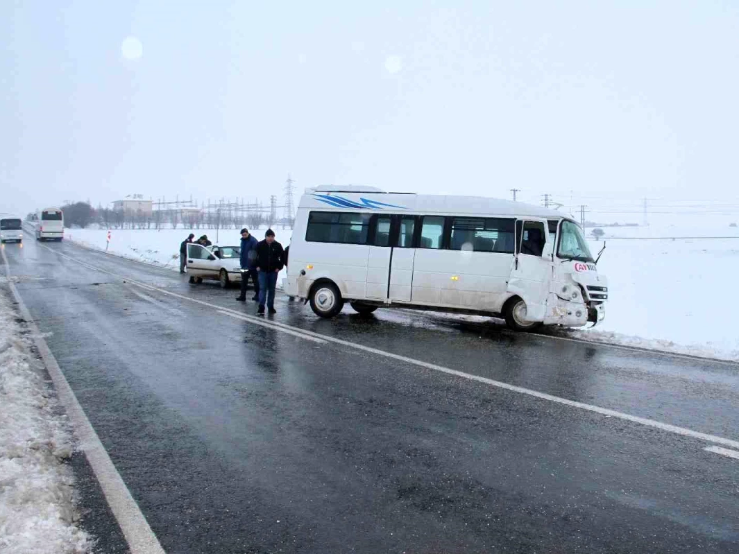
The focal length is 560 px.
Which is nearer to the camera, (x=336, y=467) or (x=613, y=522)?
(x=613, y=522)

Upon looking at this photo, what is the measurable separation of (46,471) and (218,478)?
1.29m

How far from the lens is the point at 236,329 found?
11.2m

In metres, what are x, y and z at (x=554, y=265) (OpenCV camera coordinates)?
(3.65, -0.22, 10.89)

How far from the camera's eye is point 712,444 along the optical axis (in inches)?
194

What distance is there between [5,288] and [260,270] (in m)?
10.6

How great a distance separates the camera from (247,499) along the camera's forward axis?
155 inches

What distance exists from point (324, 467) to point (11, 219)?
195 feet

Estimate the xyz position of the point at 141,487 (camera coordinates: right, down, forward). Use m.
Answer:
(-1.68, 1.56, 4.14)

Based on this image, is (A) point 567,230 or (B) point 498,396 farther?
(A) point 567,230

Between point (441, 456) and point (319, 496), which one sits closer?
point (319, 496)

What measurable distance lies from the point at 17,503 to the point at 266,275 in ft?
31.9

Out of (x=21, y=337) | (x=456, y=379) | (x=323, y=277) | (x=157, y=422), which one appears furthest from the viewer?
(x=323, y=277)

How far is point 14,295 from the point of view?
1652 centimetres

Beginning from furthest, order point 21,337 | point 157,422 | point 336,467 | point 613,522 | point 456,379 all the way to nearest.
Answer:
point 21,337 → point 456,379 → point 157,422 → point 336,467 → point 613,522

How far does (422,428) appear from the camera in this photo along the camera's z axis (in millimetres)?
5369

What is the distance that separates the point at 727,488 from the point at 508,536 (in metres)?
1.89

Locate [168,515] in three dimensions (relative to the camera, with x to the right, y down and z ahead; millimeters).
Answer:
(-1331, 1587, 3720)

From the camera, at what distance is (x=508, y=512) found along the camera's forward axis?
12.2 ft

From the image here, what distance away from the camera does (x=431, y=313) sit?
1446 cm

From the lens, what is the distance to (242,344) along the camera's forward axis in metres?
9.54

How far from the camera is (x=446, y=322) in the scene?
41.5 ft

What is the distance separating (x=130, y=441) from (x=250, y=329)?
19.7ft
